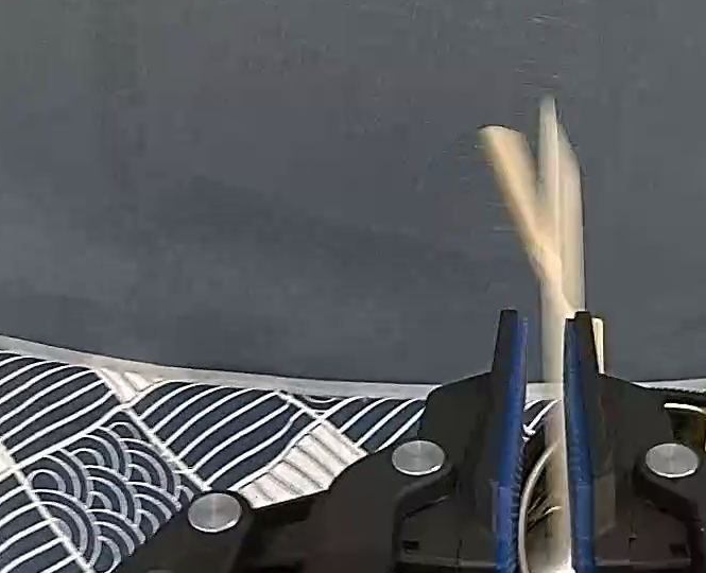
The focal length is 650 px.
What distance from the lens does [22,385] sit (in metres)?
0.328

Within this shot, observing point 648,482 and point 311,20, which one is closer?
point 648,482

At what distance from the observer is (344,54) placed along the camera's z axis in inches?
9.34

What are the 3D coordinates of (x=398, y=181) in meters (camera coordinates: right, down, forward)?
(0.019, -0.044, 0.276)

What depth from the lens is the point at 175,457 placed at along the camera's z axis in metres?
0.317

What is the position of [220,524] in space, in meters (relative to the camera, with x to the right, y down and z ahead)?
(-0.018, 0.030, 0.078)

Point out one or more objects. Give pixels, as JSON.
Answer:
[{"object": "blurred pale chopstick", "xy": [560, 242]}]

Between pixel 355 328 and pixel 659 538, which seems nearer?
pixel 659 538

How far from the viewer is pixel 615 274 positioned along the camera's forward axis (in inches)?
12.41

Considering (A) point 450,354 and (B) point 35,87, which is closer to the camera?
(B) point 35,87

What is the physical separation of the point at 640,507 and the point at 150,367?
1.045ft

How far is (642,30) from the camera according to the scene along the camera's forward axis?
0.228 meters

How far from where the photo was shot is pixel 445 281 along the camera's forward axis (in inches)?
12.36

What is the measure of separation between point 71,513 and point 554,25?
0.306 meters

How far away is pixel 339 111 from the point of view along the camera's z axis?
0.254m

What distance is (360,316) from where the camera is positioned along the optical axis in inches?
12.91

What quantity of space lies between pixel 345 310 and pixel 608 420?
0.241 metres

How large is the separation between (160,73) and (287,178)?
2.73 inches
